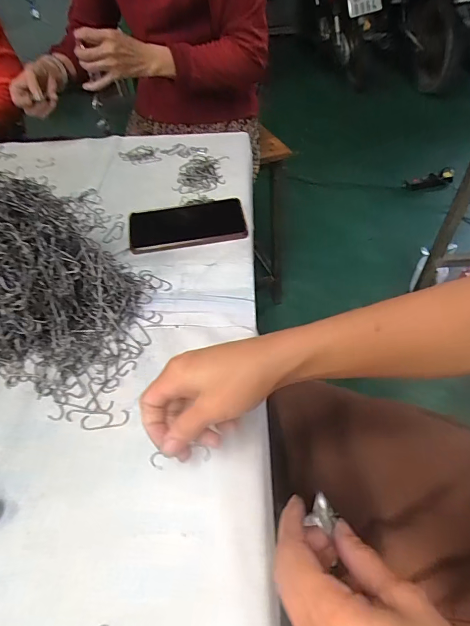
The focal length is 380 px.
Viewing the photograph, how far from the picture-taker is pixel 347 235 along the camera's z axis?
1850 mm

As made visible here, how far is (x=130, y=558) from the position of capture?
28.8 cm

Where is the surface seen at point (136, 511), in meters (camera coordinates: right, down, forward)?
(-0.081, 0.164, 0.310)

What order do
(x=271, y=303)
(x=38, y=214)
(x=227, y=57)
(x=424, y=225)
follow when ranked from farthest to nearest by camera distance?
(x=424, y=225) → (x=271, y=303) → (x=227, y=57) → (x=38, y=214)

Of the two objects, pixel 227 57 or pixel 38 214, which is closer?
pixel 38 214

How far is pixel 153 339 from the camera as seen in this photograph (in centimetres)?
42.3

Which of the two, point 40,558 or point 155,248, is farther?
point 155,248

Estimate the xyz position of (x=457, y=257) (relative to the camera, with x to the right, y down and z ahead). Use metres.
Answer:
(0.695, -0.174, 1.172)

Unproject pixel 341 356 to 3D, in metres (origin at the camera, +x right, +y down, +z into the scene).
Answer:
(0.076, 0.031, 0.269)

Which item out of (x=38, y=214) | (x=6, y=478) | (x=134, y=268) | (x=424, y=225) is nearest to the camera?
(x=6, y=478)

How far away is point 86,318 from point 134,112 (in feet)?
2.325

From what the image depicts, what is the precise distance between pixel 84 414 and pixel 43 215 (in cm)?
21.1

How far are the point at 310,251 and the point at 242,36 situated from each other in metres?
1.062

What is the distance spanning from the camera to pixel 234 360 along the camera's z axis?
26.3 centimetres

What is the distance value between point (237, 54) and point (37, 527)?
2.696 feet

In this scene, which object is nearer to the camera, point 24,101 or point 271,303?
point 24,101

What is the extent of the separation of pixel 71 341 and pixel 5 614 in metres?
0.234

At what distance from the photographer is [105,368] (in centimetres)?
39.8

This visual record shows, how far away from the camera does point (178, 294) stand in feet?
1.526

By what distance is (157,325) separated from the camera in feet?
1.429

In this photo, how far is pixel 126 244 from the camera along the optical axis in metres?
0.526

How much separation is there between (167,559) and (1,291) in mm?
289

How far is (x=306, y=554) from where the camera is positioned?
20.2cm
